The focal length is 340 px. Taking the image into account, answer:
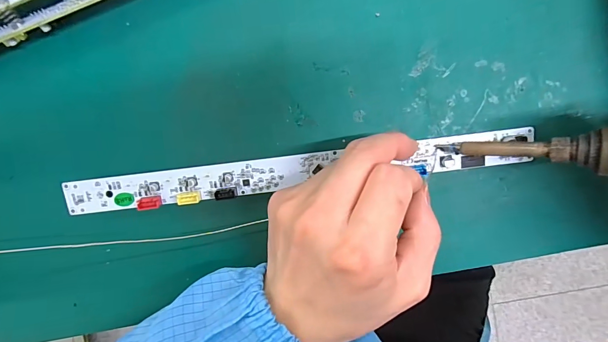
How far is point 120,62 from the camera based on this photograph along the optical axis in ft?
0.722

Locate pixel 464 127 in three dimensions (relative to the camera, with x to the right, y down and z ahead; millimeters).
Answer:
(102, -28, 219)

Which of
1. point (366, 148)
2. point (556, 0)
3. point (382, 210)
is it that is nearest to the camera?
point (382, 210)

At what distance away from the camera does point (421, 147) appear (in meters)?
0.211

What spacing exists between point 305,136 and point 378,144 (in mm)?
60

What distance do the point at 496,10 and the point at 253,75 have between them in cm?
15.5

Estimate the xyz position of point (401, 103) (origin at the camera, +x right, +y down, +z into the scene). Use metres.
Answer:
(0.062, -0.043, 0.218)

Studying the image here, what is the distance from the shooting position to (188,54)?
0.716ft

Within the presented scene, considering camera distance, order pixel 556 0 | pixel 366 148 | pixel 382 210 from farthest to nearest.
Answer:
pixel 556 0 > pixel 366 148 > pixel 382 210

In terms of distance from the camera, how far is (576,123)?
8.59 inches

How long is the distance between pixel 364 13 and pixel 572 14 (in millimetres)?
128

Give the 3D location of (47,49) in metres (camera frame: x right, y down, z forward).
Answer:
(-0.160, -0.076, 0.213)

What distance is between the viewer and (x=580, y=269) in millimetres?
957

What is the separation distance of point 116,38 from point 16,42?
0.055 meters

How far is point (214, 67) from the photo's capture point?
0.719 ft

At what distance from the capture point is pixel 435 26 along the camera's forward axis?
21.2cm

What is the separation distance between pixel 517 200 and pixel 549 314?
103.0cm

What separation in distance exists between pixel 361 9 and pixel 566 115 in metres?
0.147

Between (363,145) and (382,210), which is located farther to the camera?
(363,145)

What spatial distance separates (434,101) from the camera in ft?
0.713

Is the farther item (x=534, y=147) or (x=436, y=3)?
(x=436, y=3)

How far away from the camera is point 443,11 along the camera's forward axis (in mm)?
211

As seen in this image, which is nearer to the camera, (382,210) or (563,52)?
(382,210)
